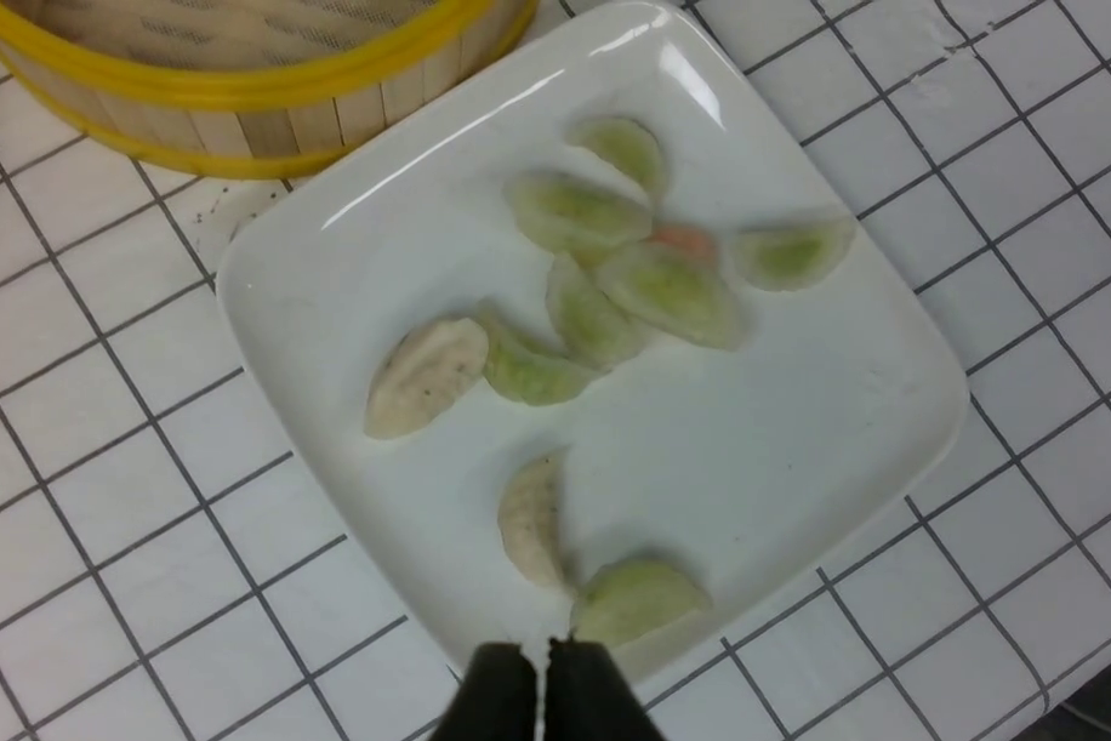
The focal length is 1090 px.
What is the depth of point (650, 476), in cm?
42.5
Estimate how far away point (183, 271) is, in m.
0.44
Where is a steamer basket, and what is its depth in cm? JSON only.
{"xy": [237, 89], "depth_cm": 38.3}
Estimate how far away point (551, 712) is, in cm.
10.1
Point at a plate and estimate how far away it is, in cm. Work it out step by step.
Location: (748, 450)
Edges: (424, 109), (758, 601)
Size in pixels = sqrt((758 - 424)^2 + (601 - 109)^2) = 595 px
True size: about 23.2 cm
Depth = focal length * true size / size in pixels = 1090 * 23.2 / 595 = 42.5 cm
